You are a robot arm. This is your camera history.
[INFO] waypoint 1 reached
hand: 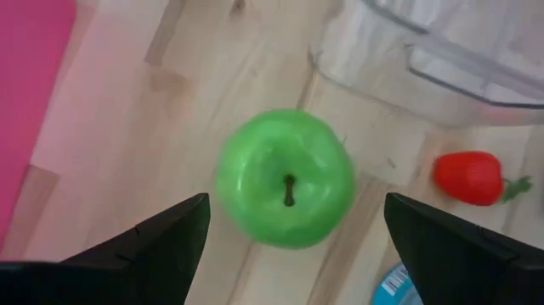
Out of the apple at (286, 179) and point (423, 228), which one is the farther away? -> The apple at (286, 179) is the more distant one.
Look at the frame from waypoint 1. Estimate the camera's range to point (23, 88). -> I'd estimate 7.0 inches.
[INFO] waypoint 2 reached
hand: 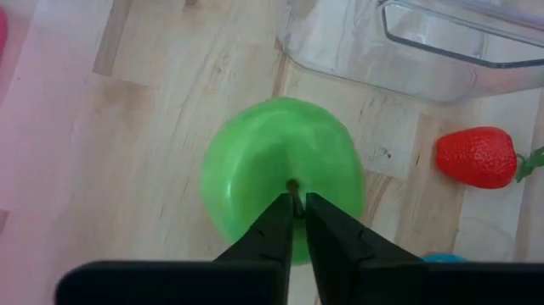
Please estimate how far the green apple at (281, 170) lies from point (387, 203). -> Around 4.2 inches, point to point.
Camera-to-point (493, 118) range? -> It's roughly 7.7 inches from the lens.
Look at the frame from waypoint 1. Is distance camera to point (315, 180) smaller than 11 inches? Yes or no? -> Yes.
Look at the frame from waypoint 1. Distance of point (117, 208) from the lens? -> It's about 7.6 inches away.
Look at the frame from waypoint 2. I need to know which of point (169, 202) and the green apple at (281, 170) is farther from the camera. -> Point (169, 202) lies farther out.
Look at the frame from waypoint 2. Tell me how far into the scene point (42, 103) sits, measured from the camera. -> About 6.7 inches.
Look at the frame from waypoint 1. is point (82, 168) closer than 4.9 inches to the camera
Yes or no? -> No.
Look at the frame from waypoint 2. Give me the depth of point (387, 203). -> About 7.3 inches from the camera.
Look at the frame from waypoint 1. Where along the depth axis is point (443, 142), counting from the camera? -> 8.5 inches, roughly.
